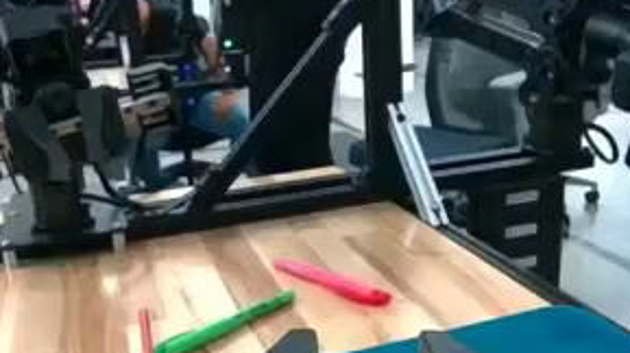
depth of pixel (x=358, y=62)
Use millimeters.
893 mm

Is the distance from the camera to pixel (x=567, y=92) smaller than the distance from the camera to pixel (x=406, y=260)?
no

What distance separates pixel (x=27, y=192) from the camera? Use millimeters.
792 mm

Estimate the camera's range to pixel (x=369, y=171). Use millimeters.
818 mm

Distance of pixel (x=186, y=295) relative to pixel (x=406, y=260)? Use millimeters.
200 mm

